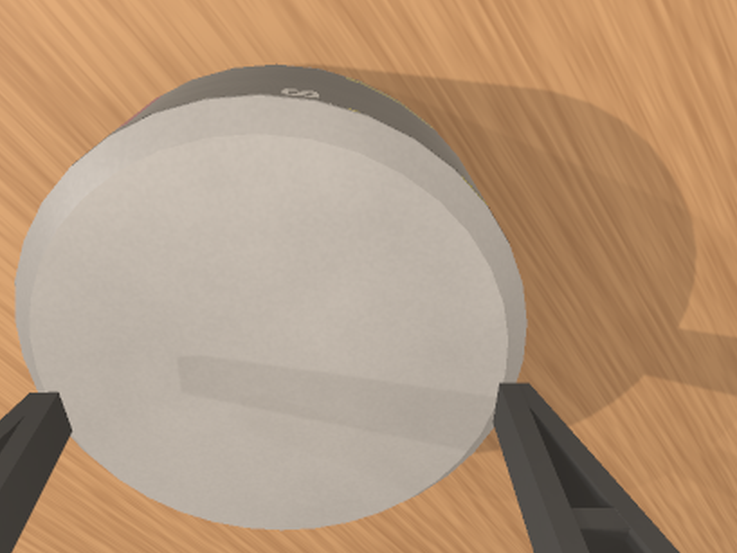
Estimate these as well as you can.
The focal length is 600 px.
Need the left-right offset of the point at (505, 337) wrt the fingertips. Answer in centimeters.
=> Just about 3.5 centimeters right.
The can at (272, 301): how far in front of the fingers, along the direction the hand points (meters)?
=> About 0.013 meters, forward only.
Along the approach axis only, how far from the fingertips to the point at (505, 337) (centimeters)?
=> 1.3 centimeters or so.
